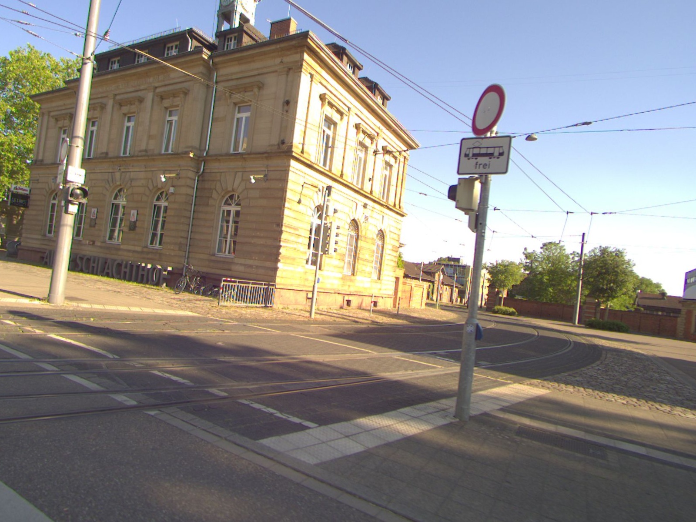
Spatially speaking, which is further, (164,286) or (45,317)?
(164,286)

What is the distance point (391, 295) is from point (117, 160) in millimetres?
16972

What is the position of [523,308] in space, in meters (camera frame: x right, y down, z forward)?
(22.40, 5.88, 56.32)

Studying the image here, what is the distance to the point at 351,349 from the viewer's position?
9.44 m

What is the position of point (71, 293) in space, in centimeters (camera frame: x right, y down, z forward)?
(-846, 97, 1264)

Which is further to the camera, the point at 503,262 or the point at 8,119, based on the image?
the point at 503,262

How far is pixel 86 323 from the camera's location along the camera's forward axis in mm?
8355

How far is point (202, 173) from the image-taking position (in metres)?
19.2

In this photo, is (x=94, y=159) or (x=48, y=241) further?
(x=48, y=241)

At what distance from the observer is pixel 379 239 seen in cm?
2534

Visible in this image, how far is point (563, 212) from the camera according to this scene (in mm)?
18928

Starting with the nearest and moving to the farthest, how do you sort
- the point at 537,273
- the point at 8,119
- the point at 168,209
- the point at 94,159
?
1. the point at 168,209
2. the point at 94,159
3. the point at 8,119
4. the point at 537,273

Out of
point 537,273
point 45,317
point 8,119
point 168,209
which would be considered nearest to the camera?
point 45,317

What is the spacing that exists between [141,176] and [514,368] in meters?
18.5

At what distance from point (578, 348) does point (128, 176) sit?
72.7 feet

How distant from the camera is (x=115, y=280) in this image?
64.4 feet

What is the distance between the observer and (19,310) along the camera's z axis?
8.76 meters

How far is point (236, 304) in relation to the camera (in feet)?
53.4

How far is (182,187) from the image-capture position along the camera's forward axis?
62.5ft

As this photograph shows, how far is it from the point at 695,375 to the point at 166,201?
22112 millimetres

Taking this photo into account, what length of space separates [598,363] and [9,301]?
16.6 metres

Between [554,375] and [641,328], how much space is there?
138 ft

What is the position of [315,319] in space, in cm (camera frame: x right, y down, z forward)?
(-120, 202, 1531)
